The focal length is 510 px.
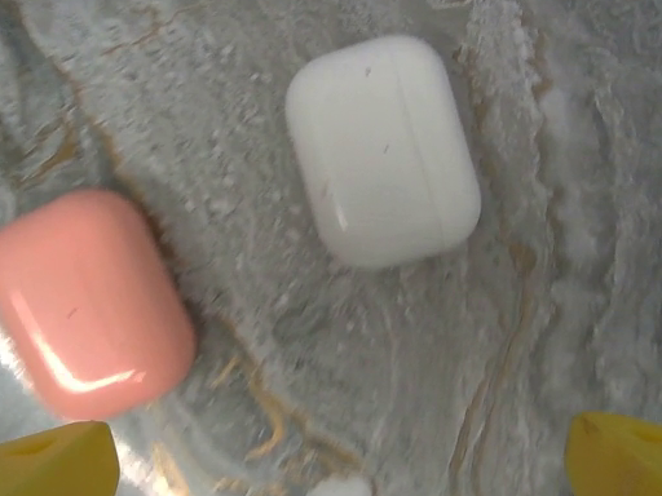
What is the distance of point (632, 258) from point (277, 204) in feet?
0.353

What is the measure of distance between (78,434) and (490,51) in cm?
14.1

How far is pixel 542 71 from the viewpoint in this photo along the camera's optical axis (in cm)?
14.8

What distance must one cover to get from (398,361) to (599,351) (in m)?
0.061

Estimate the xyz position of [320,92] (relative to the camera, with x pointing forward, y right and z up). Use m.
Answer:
(0.129, -0.003, 0.040)

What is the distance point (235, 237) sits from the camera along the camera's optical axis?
5.86 inches

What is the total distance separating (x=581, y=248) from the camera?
15.0 cm

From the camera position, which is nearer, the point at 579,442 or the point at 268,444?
the point at 579,442

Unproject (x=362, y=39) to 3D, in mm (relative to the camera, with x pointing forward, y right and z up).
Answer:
(147, 9, 61)

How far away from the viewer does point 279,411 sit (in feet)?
0.494

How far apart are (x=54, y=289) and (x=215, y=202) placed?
4.8cm

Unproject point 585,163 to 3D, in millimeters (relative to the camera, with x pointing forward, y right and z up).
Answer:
(149, 76, 25)

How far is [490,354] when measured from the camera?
150 mm

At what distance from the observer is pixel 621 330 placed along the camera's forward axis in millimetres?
151

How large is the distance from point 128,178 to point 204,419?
0.245 ft

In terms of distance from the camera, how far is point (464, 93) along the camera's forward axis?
148mm

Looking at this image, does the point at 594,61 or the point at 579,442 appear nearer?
the point at 579,442

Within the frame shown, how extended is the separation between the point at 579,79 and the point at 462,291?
72 millimetres

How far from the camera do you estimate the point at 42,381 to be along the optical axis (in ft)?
0.430

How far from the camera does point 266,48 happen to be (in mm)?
147
